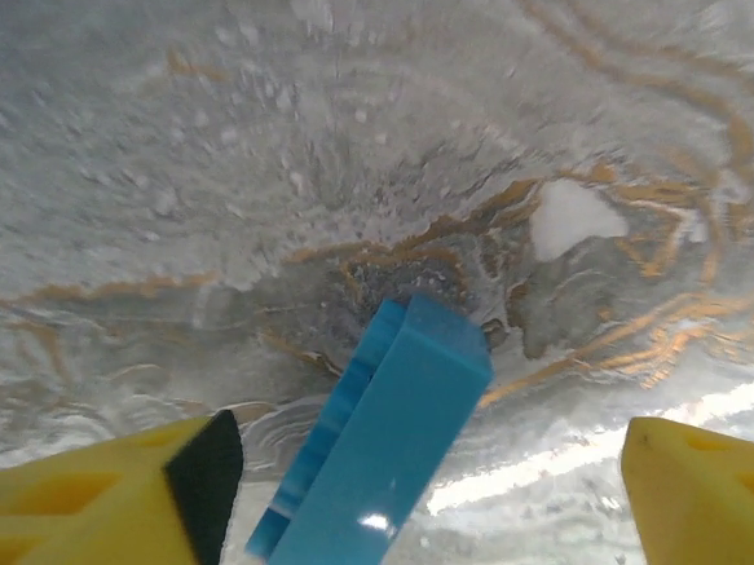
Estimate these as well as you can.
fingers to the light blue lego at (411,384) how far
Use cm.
1.2 centimetres
